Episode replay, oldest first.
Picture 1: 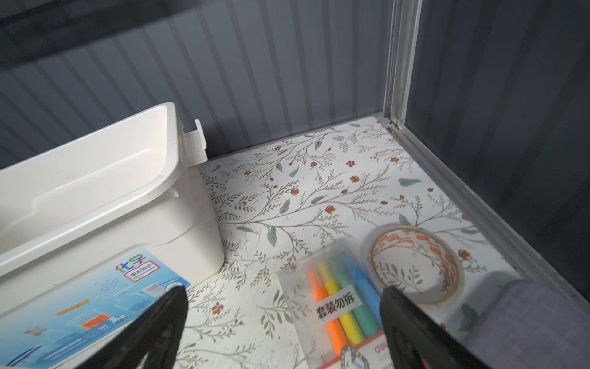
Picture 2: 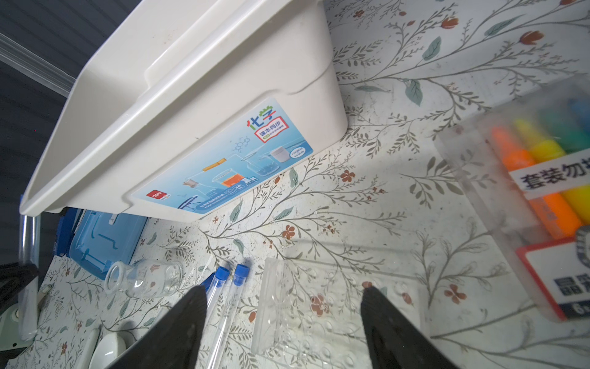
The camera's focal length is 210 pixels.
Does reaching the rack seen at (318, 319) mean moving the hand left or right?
right
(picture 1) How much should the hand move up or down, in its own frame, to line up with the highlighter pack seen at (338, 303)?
119 mm down
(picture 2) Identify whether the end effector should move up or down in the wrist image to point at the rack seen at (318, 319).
down
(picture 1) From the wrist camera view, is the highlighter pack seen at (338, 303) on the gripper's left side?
no
